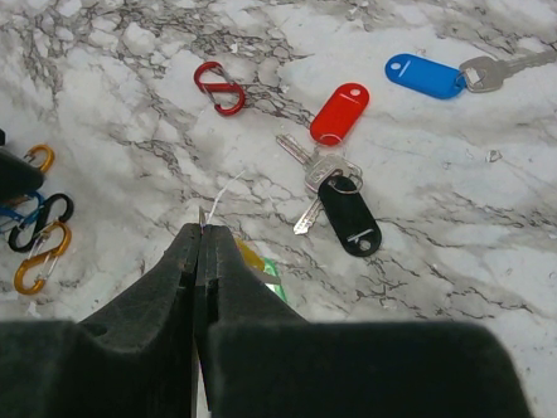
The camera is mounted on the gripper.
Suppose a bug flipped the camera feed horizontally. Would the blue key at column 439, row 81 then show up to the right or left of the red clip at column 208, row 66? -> Left.
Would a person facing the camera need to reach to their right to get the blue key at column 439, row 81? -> No.
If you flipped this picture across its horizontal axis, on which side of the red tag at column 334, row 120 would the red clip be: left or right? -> Left.
